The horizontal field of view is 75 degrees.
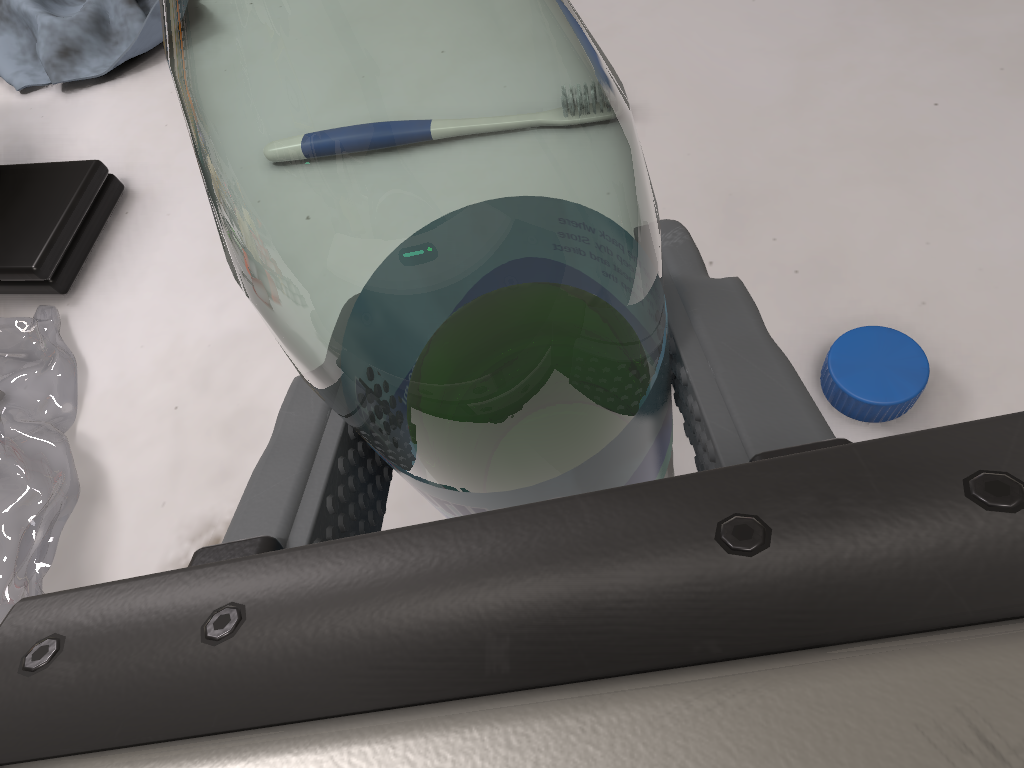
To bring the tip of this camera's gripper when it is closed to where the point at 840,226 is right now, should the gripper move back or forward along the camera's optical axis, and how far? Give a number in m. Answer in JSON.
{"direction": "forward", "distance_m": 0.113}

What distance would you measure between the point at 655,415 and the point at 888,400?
0.468 ft

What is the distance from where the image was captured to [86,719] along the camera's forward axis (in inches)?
2.40

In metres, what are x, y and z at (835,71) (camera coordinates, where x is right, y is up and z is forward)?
(0.148, 0.143, 0.304)

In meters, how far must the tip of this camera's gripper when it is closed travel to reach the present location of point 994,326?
0.18

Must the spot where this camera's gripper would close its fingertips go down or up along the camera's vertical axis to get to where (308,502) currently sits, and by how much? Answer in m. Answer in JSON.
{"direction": "down", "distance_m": 0.037}

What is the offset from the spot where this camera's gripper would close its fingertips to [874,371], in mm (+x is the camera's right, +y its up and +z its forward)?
(118, -16, 67)

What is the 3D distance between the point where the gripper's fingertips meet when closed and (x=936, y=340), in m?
0.17

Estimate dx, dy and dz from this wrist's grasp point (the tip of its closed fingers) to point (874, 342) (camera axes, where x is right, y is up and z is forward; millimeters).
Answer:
(120, -6, 72)

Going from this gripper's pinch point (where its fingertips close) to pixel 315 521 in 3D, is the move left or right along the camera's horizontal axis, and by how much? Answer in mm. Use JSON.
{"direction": "left", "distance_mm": 29}

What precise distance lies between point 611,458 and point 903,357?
0.16 meters

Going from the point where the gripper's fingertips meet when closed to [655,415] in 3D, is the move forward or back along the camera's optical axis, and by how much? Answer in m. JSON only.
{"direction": "back", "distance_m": 0.043}

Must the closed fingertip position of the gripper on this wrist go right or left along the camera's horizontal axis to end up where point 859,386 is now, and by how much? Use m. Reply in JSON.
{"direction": "right", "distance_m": 0.112}

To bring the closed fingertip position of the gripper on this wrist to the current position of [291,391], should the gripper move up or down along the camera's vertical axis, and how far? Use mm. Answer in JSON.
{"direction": "down", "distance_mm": 21}

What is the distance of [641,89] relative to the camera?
326 mm

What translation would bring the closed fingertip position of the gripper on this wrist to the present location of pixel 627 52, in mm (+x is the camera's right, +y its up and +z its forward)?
(58, 150, 190)

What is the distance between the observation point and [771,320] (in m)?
0.25

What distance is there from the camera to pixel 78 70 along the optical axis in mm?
435

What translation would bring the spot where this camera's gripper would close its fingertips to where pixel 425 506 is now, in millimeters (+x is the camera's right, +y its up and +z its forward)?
(-33, -65, 94)
